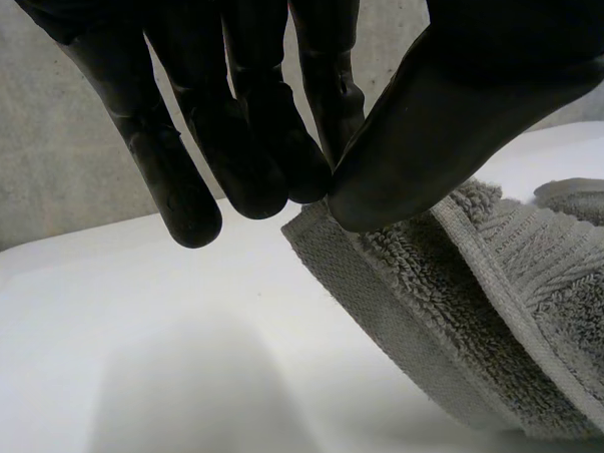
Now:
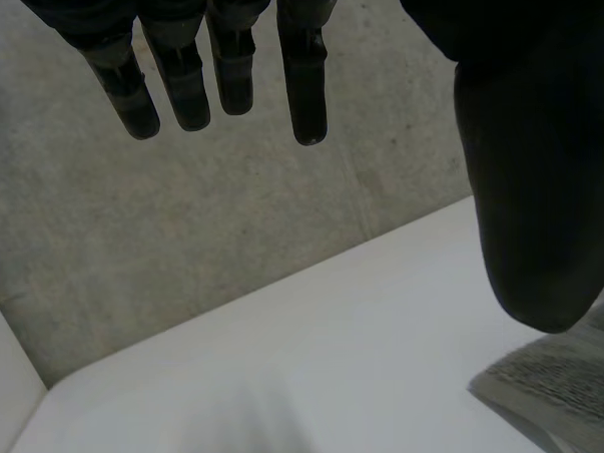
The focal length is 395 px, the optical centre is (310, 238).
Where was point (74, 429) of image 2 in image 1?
[14, 283]
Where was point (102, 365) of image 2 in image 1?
[50, 241]
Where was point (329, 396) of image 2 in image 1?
[258, 276]
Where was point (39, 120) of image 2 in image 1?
out of view
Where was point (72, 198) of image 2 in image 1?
[37, 67]
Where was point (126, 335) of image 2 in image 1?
[78, 219]
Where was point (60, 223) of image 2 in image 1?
[21, 91]
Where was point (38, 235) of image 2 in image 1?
out of view
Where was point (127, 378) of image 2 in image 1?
[73, 252]
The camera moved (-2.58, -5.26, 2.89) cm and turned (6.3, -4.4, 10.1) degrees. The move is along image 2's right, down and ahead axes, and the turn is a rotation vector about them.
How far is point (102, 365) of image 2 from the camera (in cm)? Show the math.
Match in image 1: (50, 241)
Lens distortion: small
Corrected for the turn = (50, 241) rotated by (-6.3, 4.4, -10.1) degrees = (96, 325)
Shift in y = 325 - 365 = -40 px
Pixels from centre = 325 - 238 = 87 px
Depth = (focal length · move down - pixels from centre · move ahead) / shift = (395 · (-5.26) - 87 · 2.89) / (-40) = (-2077.7 - 251.43) / (-40) = -2329.13 / (-40) = 58.2 cm
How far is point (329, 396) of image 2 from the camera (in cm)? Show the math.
Match in image 1: (258, 276)
Lens distortion: small
Corrected for the turn = (258, 276) rotated by (-6.3, 4.4, -10.1) degrees = (299, 326)
Shift in y = 326 - 396 = -70 px
Pixels from centre = 326 - 238 = 88 px
Depth = (focal length · move down - pixels from centre · move ahead) / shift = (395 · (-5.26) - 88 · 2.89) / (-70) = (-2077.7 - 254.32) / (-70) = -2332.02 / (-70) = 33.3 cm
